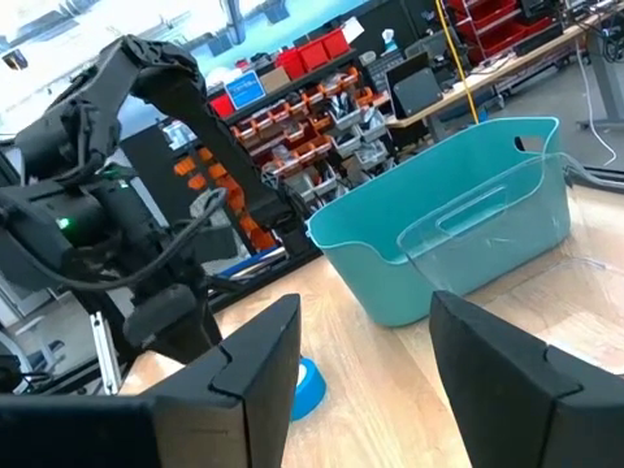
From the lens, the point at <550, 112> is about 367.4 cm away.
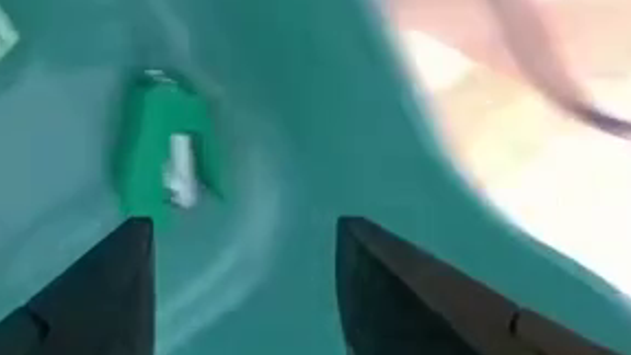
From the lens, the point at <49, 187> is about 18.0 cm away.
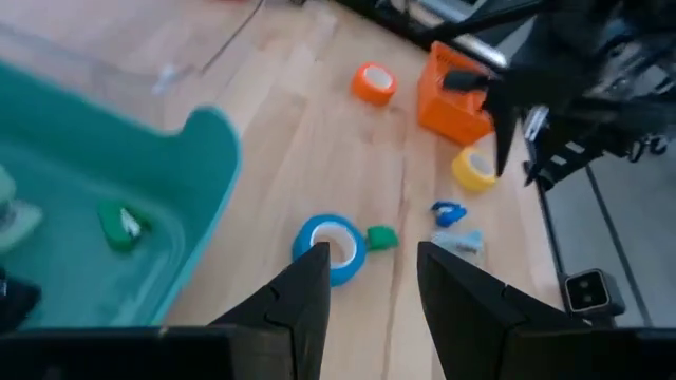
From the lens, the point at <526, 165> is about 54.6 cm away.
